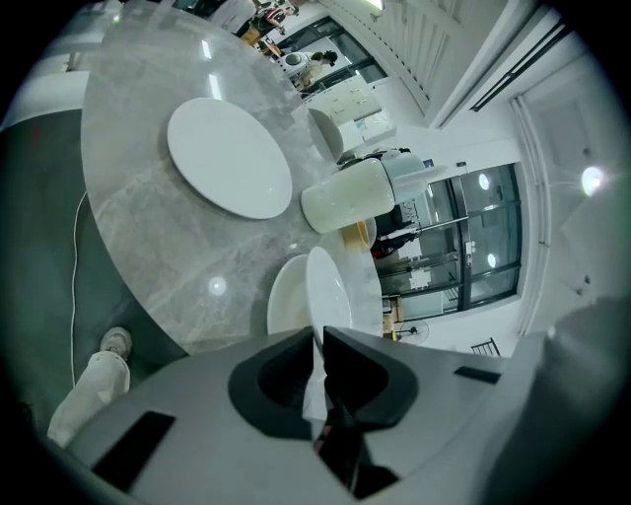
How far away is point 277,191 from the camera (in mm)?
163

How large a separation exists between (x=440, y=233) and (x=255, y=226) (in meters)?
3.77

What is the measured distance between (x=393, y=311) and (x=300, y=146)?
146.64 inches

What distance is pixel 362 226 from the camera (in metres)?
0.43

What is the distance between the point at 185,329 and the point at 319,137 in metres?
0.63

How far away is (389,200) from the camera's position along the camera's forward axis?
0.579 feet

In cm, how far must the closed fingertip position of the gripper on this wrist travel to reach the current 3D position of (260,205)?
12.1

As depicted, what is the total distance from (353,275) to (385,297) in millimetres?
3564

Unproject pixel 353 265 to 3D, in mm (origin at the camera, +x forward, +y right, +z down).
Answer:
(384, 100, 30)

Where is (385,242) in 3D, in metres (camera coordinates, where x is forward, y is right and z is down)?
(2.681, 1.328, -0.239)

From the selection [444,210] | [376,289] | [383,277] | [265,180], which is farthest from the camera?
[383,277]

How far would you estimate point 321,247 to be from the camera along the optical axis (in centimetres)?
24.9

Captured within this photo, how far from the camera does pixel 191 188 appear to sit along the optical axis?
3.37 inches

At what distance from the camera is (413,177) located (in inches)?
5.73

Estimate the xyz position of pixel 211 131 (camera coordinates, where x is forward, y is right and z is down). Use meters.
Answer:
(0.095, -0.094, -0.112)

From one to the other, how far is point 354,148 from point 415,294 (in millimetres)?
3554

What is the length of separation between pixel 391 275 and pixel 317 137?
3556mm

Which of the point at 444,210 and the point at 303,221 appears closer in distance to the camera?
the point at 303,221

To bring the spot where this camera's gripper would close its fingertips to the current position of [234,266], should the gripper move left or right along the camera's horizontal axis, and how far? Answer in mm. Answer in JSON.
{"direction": "left", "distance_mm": 71}

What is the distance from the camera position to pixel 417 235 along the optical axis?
8.600 ft

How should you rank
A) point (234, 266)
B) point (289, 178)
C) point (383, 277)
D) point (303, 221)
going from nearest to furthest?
point (234, 266) < point (289, 178) < point (303, 221) < point (383, 277)

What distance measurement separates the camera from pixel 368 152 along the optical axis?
240.4cm

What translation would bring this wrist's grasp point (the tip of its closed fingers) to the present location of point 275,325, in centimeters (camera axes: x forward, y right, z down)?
(0.1, -4.0, 0.4)

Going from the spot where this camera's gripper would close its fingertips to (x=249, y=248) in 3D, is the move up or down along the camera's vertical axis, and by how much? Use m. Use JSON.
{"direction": "up", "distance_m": 0.059}

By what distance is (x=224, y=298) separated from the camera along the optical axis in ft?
0.31

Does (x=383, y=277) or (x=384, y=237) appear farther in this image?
(x=383, y=277)

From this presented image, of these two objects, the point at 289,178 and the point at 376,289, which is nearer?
the point at 289,178
